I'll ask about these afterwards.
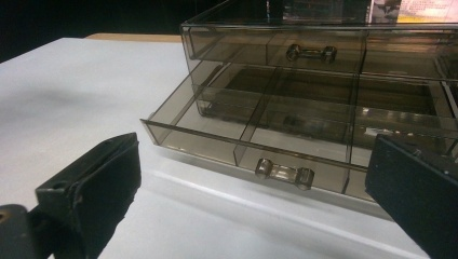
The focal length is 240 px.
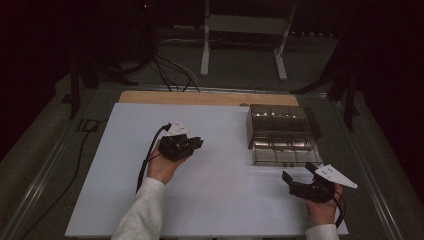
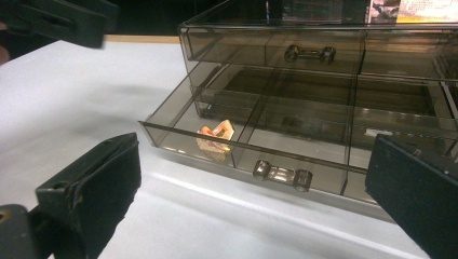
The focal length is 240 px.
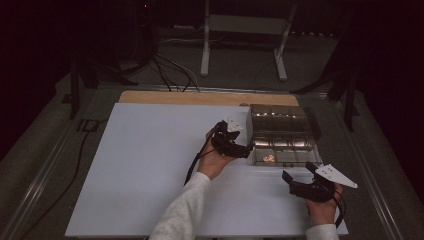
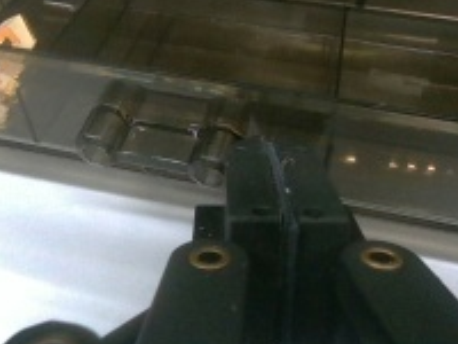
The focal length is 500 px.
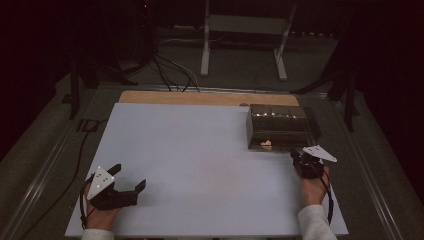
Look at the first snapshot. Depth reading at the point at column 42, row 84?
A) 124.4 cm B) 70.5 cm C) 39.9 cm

C) 39.9 cm

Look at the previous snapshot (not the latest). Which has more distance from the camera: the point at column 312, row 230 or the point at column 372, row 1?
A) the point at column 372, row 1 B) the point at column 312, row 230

A) the point at column 372, row 1

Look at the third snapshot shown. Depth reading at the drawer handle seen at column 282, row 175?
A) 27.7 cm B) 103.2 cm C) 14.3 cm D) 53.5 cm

C) 14.3 cm

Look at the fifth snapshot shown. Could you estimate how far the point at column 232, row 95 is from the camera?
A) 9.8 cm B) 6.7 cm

A) 9.8 cm

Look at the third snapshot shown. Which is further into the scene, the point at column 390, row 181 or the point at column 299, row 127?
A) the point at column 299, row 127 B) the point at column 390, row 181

A) the point at column 299, row 127

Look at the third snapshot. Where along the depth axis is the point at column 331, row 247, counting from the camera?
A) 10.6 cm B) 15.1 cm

B) 15.1 cm

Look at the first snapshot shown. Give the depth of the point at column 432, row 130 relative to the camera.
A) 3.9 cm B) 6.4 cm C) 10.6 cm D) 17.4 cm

D) 17.4 cm

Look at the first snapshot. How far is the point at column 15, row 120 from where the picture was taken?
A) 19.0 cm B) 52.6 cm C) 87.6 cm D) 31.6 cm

D) 31.6 cm

